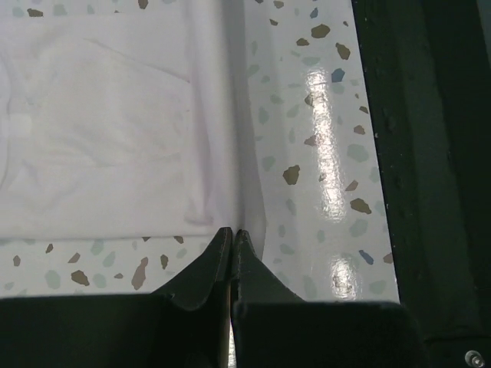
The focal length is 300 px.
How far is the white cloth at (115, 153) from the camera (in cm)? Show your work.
Real size: about 23.4 cm
Edge pixels: (111, 16), (118, 237)
Size in pixels = sqrt((118 - 111)^2 + (237 - 16)^2) = 221 px
Depth = focal length * real size / size in pixels = 300 * 23.4 / 221 = 31.8 cm
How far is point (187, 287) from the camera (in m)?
0.079
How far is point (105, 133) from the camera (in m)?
0.300
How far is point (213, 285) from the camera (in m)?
0.081
